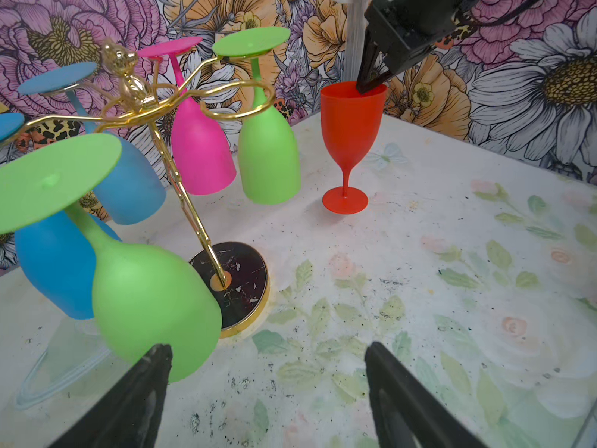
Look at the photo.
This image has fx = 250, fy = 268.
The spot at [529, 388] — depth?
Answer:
From the viewpoint of this photo, the spot at [529, 388] is 32.1cm away.
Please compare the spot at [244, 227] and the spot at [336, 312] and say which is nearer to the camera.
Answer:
Between the spot at [244, 227] and the spot at [336, 312], the one that comes first in depth is the spot at [336, 312].
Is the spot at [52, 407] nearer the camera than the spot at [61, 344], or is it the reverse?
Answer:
In the depth comparison of the spot at [52, 407] and the spot at [61, 344], the closer one is the spot at [52, 407].
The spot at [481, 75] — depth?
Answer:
The depth at the spot at [481, 75] is 62.3cm.
